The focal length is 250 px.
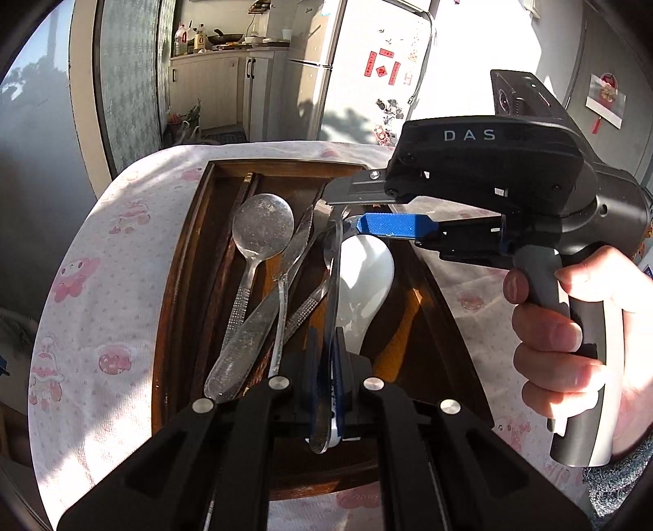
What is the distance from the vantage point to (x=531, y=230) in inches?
3.37

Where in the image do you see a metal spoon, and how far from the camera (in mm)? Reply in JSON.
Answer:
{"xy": [261, 233], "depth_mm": 178}

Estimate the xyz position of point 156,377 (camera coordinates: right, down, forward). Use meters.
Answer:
(-0.082, 0.052, 0.094)

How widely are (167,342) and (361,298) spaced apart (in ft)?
0.382

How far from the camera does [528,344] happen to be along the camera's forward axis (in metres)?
0.085

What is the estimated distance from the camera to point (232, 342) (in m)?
0.122

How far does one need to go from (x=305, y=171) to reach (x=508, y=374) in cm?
28.1

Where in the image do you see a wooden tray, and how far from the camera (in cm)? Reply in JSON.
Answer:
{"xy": [183, 261], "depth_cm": 14.6}

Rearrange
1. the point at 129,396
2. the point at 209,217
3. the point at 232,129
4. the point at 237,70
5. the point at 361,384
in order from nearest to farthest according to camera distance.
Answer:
the point at 361,384 → the point at 129,396 → the point at 209,217 → the point at 237,70 → the point at 232,129

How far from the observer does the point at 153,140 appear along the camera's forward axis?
103.8cm

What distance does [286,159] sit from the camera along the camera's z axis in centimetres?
25.0

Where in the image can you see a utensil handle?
(332, 326)

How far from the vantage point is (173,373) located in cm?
10.5

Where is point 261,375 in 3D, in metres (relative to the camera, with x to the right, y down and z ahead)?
(-0.033, 0.054, 0.120)

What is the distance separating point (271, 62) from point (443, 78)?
74.7cm

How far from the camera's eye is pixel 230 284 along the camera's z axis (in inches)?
6.30

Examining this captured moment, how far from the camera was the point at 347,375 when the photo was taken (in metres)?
0.082

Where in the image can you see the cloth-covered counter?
[102,286]

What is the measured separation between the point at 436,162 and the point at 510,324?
0.191 meters

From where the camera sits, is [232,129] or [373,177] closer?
[373,177]
